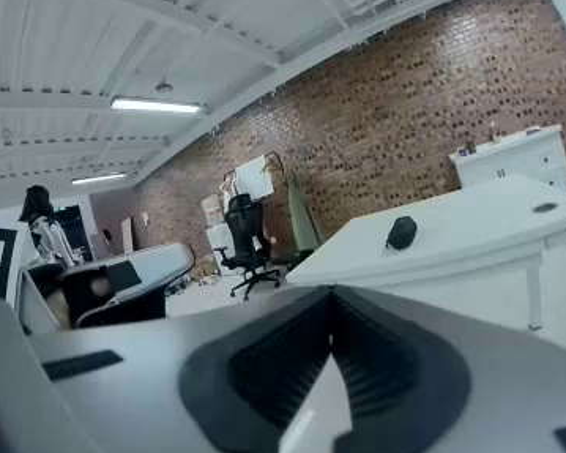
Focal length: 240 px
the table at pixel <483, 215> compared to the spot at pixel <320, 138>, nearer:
the table at pixel <483, 215>
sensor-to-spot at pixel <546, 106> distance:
1.25 m
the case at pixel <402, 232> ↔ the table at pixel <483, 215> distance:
0.24 m
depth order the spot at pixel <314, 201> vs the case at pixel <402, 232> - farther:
the spot at pixel <314, 201>
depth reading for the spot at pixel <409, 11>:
1.61 m
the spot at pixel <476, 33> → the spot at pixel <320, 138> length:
2.17 m
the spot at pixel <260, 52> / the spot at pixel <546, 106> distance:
3.30 m
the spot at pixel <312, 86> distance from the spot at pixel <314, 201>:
1.49 m
